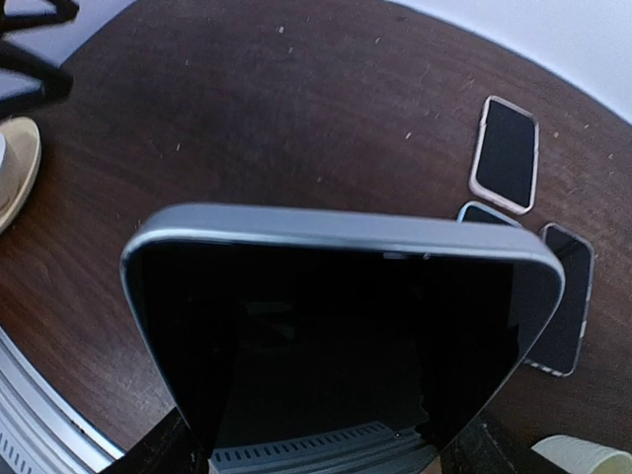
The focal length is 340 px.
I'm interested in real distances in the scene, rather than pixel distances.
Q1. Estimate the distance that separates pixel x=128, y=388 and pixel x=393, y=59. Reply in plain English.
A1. Around 481 millimetres.

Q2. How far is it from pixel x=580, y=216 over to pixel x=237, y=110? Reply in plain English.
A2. I'd say 423 millimetres.

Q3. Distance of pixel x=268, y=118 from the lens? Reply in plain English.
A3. Around 351 millimetres.

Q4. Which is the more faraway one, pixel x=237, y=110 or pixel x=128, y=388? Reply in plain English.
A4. Pixel x=237, y=110 sits farther back.

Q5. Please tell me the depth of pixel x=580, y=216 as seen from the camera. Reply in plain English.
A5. 316 millimetres, roughly.

